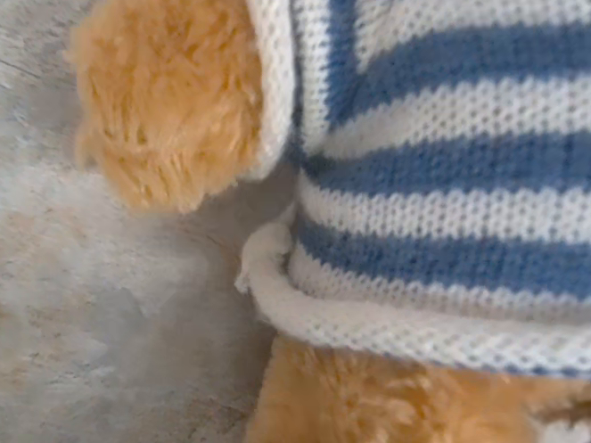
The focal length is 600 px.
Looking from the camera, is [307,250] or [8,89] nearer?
[307,250]

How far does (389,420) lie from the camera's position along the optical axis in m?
0.107

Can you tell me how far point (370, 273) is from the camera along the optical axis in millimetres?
111

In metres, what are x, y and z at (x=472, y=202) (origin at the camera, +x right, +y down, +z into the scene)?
(0.028, -0.003, 0.103)

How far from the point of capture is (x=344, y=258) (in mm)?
114

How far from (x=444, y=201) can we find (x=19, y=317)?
0.101 metres

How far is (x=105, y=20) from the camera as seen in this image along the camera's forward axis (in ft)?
0.382

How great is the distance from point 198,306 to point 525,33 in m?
0.098

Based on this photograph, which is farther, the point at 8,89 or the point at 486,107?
the point at 8,89

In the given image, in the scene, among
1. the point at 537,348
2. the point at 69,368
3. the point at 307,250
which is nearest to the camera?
the point at 537,348

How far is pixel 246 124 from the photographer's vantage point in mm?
115

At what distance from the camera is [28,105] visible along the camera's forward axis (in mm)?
146

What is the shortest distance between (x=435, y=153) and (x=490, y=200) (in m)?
0.011

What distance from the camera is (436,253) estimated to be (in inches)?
4.16

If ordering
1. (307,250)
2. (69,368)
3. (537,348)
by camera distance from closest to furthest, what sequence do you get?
1. (537,348)
2. (307,250)
3. (69,368)

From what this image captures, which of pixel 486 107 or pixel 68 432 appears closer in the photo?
pixel 486 107

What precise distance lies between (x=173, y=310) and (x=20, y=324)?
0.039m

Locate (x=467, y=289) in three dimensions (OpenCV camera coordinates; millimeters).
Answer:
(27, 11, 104)

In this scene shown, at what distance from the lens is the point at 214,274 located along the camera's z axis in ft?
0.531

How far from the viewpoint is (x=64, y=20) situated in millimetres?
153

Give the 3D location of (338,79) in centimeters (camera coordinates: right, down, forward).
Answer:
(0.7, -2.4, 11.2)

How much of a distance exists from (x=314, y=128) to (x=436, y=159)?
0.024 m
